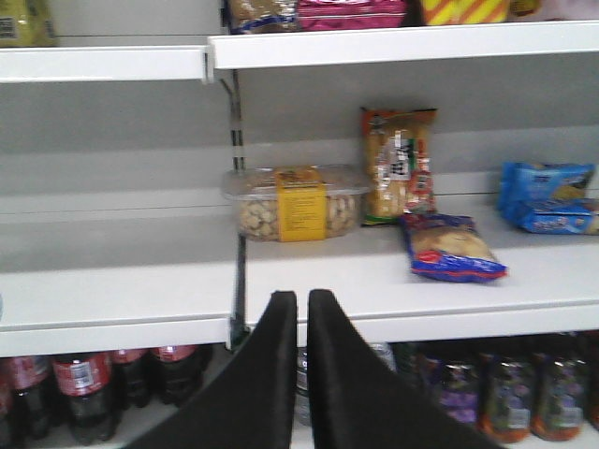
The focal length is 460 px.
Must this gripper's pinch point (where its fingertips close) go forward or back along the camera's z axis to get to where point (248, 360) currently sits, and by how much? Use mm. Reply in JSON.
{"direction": "back", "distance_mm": 37}

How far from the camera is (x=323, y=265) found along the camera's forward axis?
0.658 meters

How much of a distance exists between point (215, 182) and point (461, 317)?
491 mm

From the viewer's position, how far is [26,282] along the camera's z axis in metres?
0.642

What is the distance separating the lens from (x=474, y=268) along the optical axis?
585 millimetres

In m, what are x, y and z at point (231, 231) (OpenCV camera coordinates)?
(-0.114, 0.036, 0.786)

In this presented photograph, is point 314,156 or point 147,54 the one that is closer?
point 147,54

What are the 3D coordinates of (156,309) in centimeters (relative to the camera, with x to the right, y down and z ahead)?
(-17.3, 12.1, 56.7)

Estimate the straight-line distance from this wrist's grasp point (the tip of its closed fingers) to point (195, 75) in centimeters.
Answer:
37.3

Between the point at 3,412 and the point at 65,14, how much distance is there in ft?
1.984

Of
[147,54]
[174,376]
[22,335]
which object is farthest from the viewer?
[174,376]

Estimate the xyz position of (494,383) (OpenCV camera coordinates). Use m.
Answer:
(0.283, 0.252, 0.675)

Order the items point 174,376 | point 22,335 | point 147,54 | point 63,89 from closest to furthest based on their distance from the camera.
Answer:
1. point 147,54
2. point 22,335
3. point 174,376
4. point 63,89

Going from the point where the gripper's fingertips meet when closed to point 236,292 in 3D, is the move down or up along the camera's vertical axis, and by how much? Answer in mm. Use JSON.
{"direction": "down", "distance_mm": 78}

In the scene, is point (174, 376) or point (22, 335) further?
point (174, 376)

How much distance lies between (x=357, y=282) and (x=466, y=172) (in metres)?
0.381

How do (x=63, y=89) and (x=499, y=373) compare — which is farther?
(x=63, y=89)

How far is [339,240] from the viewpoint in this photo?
2.413ft

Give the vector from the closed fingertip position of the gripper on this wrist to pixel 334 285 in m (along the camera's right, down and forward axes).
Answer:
(0.047, 0.069, 0.484)

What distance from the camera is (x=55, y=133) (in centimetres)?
79.6

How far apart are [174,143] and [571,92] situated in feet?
2.313

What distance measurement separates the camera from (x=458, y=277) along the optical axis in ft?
1.942

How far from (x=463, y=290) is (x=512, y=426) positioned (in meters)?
0.301

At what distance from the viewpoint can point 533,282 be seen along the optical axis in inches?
22.97

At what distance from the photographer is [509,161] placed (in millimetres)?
859

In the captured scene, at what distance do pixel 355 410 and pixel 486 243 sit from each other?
27.30 inches

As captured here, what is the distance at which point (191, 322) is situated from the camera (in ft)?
1.794
